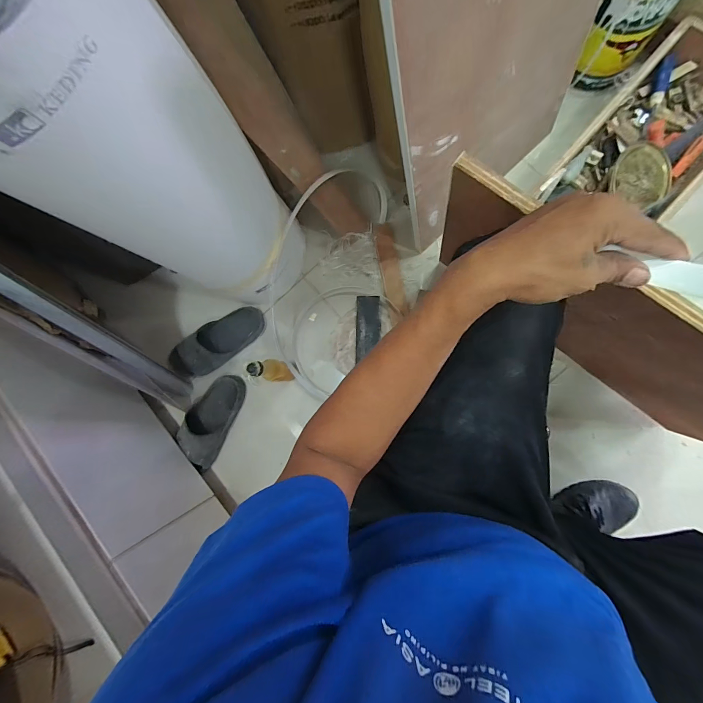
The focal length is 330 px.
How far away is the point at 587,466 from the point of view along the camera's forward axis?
74.2 centimetres

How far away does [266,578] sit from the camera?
0.632 ft

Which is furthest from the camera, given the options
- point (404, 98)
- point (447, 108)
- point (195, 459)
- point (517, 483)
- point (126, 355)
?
point (195, 459)

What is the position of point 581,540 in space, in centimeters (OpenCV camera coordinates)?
(29.9, 24.6, 42.7)

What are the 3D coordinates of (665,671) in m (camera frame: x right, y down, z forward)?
(0.337, 0.343, 0.353)

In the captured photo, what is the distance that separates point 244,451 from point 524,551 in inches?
27.46

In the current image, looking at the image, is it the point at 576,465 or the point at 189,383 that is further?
the point at 189,383

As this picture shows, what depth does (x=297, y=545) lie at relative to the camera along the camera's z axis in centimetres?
21.9

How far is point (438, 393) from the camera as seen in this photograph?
0.38 m

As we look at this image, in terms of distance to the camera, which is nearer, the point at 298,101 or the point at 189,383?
the point at 298,101

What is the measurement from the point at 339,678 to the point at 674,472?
90.9cm

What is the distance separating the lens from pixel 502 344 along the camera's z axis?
14.01 inches

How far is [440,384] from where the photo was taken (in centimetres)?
37.6

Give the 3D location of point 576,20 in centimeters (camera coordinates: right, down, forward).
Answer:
(38.4, -56.3, 56.0)

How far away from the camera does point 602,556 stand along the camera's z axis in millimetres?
414

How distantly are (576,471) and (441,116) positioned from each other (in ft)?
2.53

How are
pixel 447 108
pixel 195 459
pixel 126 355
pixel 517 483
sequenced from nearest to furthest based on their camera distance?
pixel 517 483 < pixel 447 108 < pixel 126 355 < pixel 195 459

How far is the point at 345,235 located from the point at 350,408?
24.75 inches

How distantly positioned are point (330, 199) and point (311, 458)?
610 mm

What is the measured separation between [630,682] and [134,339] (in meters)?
1.13

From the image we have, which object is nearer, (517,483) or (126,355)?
(517,483)

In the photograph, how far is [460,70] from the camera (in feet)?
1.56

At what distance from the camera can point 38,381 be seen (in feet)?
1.99
